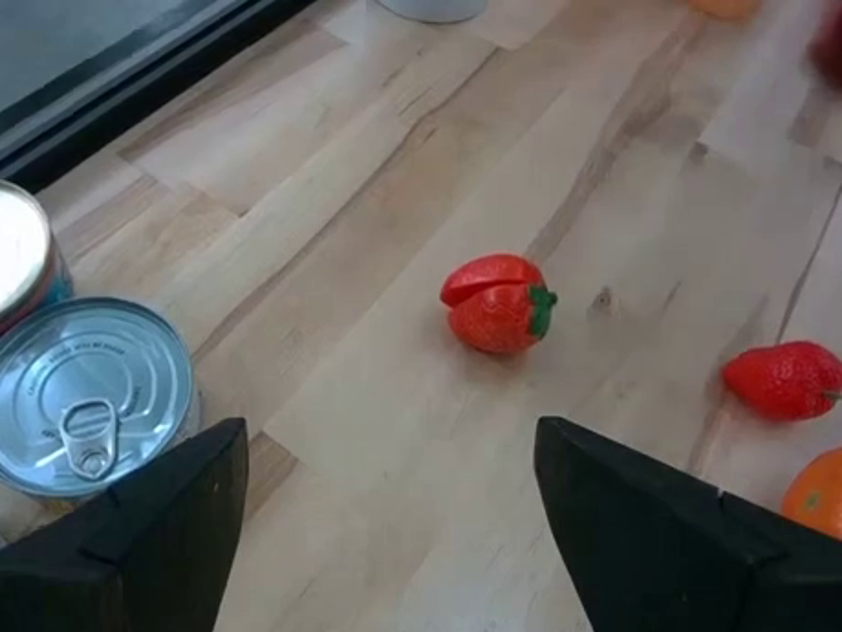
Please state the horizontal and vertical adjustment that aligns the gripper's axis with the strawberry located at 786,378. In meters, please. You'd move 0.185 m right and 0.050 m down.
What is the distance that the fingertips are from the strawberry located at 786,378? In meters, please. The gap is 0.237 m.
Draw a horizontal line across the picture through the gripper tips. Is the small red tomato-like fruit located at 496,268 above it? Yes.
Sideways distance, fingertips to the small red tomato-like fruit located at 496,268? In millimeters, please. It comes to 59 mm right.
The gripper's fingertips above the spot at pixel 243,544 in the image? Yes.
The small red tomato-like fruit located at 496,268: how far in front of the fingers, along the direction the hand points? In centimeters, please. About 16.4 cm, forward only.
